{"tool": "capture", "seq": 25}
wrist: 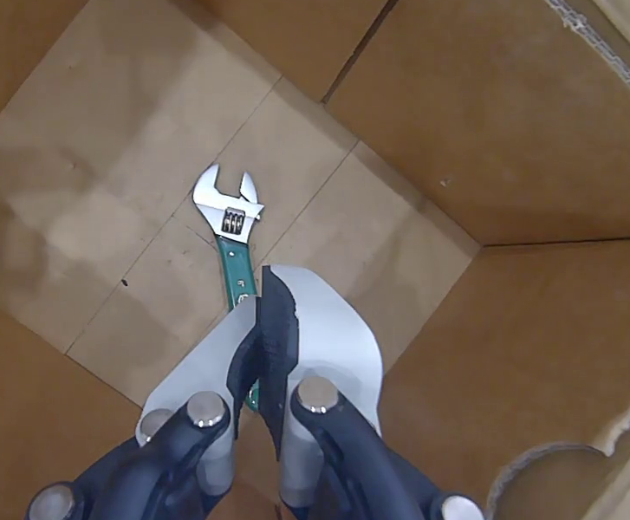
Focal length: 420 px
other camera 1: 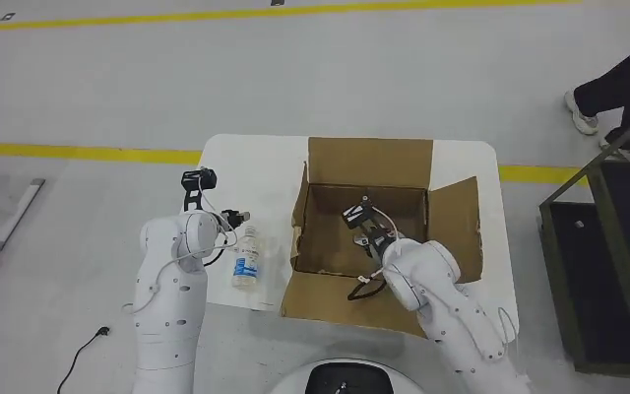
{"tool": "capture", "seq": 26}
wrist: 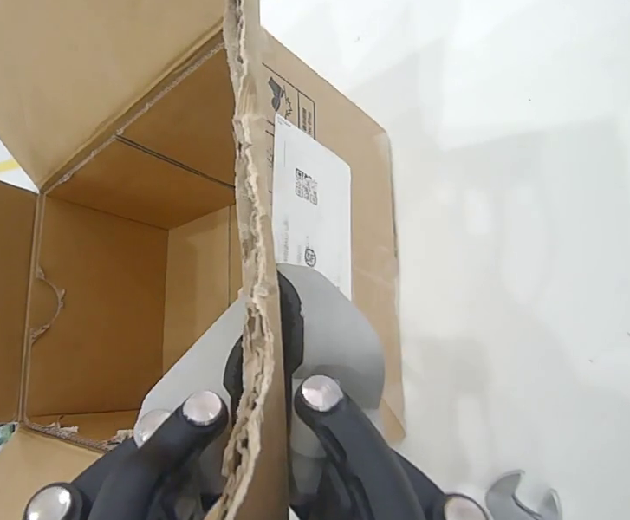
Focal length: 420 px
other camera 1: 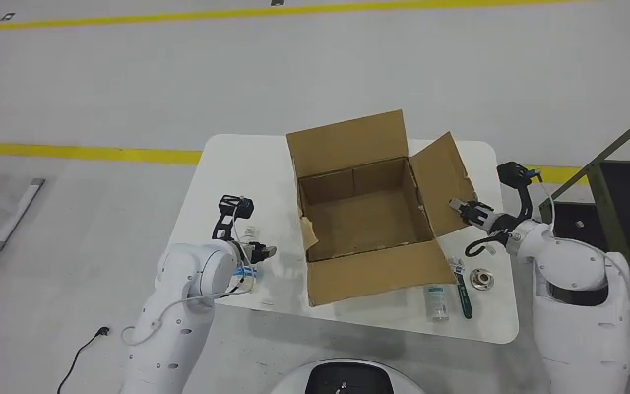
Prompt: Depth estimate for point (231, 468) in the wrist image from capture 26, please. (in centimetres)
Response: around 8.2 cm

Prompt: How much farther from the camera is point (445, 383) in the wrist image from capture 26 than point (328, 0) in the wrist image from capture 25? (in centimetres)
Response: 9.7 cm

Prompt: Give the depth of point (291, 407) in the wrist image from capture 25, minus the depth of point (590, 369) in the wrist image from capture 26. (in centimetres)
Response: -14.9 cm

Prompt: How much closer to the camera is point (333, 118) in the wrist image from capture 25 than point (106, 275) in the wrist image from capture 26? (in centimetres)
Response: 15.9 cm

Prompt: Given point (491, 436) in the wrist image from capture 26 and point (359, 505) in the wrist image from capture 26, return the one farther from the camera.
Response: point (491, 436) in the wrist image from capture 26

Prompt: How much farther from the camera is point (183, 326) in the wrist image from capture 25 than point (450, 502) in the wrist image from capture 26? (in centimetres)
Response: 18.3 cm

